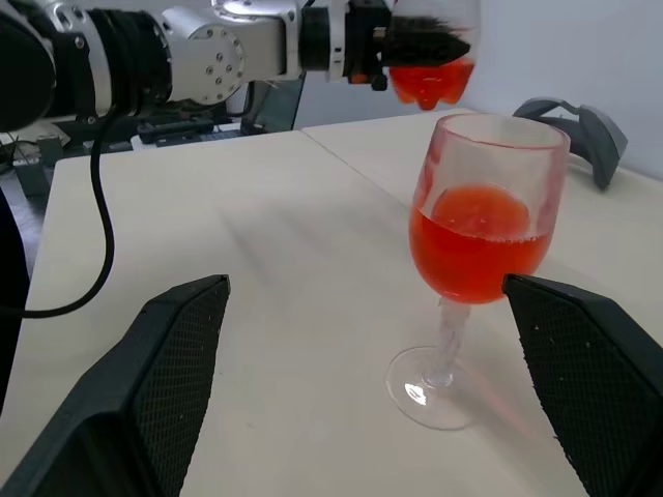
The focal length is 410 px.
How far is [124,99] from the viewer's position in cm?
26.4

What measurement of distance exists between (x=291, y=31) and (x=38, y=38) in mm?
163

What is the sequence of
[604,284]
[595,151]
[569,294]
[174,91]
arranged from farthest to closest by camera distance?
[595,151], [604,284], [174,91], [569,294]

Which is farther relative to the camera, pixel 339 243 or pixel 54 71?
pixel 339 243

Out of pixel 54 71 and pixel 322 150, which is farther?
pixel 322 150

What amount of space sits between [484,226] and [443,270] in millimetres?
29

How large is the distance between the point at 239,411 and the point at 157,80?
0.221 m

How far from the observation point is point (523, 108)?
565 millimetres

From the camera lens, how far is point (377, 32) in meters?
0.306

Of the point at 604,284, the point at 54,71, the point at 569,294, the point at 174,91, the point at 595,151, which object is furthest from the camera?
the point at 595,151

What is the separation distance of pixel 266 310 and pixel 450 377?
0.147 metres

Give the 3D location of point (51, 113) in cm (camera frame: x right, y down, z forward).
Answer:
(-16.4, -8.1, 24.2)

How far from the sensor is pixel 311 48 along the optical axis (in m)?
0.311

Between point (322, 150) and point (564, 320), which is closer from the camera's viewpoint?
point (564, 320)

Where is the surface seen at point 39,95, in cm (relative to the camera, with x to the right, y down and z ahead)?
(-15.3, -8.2, 21.7)

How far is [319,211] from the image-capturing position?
0.467m

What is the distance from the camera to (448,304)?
21.8 cm

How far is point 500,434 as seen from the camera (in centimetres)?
24.3

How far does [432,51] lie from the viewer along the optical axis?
1.056ft

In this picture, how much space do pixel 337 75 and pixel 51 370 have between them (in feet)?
0.979

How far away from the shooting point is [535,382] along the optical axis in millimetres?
88

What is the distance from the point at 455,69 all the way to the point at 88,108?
0.909ft

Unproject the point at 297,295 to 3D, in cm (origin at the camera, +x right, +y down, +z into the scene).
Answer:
(-2.3, 4.0, 34.5)
